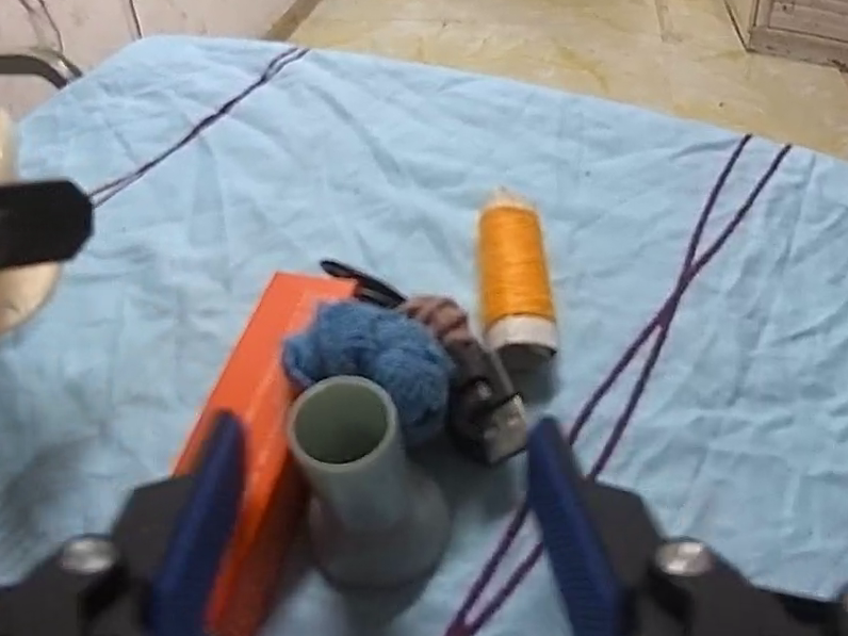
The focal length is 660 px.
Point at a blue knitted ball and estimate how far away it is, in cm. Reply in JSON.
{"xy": [352, 338], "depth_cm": 13.1}
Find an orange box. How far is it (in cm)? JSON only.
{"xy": [251, 386], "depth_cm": 14.6}
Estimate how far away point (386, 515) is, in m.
0.120
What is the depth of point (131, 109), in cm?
29.1
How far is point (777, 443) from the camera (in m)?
0.140
